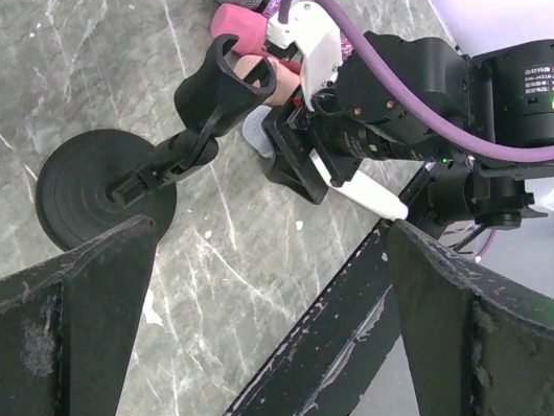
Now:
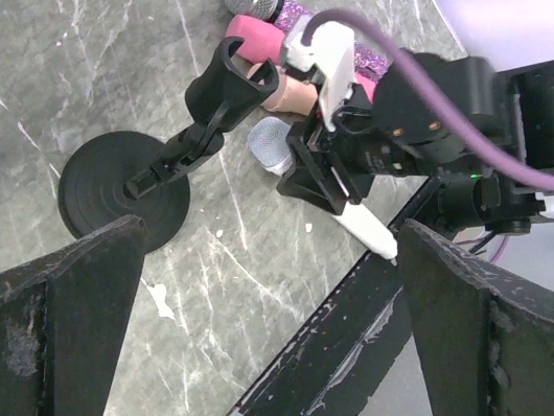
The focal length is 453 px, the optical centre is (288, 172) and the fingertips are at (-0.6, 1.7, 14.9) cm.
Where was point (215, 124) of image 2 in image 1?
[209, 130]
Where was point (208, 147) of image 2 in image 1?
[201, 155]
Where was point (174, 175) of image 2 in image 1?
[163, 183]
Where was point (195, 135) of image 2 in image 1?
[188, 142]
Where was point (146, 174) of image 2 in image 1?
[133, 183]
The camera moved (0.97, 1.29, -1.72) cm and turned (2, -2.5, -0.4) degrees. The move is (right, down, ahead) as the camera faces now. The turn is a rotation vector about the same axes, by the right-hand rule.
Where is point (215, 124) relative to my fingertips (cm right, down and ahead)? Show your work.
Same point in image 1: (209, 130)
Lens distortion: small
Corrected for the turn = (209, 130) rotated by (-2, 2.5, 0.4) degrees = (230, 146)
Shift in y = 146 - 124 = 22 px
Pixels from centre = 146 - 172 = -26 px
Depth = (focal length * move down - pixels from centre * move ahead) / shift = (453 * 1.29 - (-26) * (-1.72)) / 22 = (584.37 - 44.72) / 22 = 539.65 / 22 = 24.5 cm
Right of the camera = (x - centre x) * depth / focal length = (215 - 288) * 24.5 / 453 = -3.9 cm
Down from the camera = (y - centre y) * depth / focal length = (124 - 172) * 24.5 / 453 = -2.6 cm
Offset = (right, down, depth) - fingertips = (-3.9, -2.6, 24.5) - (-0.6, 1.7, 14.9) = (-3.3, -4.3, 9.6) cm
If I closed now, would that point be between the fingertips? no
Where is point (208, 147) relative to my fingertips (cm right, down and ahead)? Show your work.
Same point in image 1: (201, 155)
Lens distortion: small
Corrected for the turn = (201, 155) rotated by (-2, 2.5, 0.4) degrees = (221, 170)
Shift in y = 170 - 147 = 23 px
Pixels from centre = 170 - 172 = -2 px
Depth = (focal length * move down - pixels from centre * move ahead) / shift = (453 * 1.29 - (-2) * (-1.72)) / 23 = (584.37 - 3.44) / 23 = 580.93 / 23 = 25.3 cm
Right of the camera = (x - centre x) * depth / focal length = (208 - 288) * 25.3 / 453 = -4.5 cm
Down from the camera = (y - centre y) * depth / focal length = (147 - 172) * 25.3 / 453 = -1.4 cm
Offset = (right, down, depth) - fingertips = (-4.5, -1.4, 25.3) - (-0.6, 1.7, 14.9) = (-3.9, -3.1, 10.4) cm
If I closed now, would that point be between the fingertips? no
